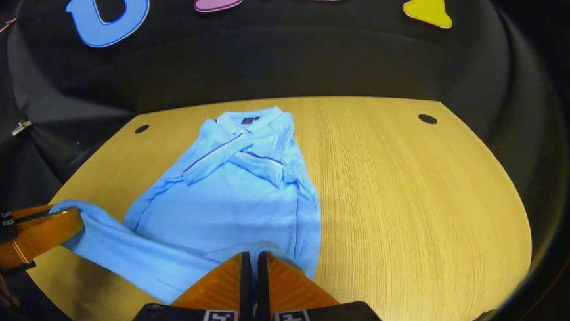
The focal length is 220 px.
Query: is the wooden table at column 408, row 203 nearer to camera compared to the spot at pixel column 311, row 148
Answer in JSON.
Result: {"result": true}
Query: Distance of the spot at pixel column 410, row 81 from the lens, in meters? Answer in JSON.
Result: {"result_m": 0.50}
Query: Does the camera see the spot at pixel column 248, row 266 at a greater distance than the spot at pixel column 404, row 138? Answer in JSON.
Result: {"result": false}
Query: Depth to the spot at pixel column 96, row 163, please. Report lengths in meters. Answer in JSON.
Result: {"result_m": 0.43}
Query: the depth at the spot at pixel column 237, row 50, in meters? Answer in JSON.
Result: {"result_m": 0.46}
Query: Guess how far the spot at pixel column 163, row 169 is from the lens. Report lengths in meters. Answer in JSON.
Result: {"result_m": 0.38}
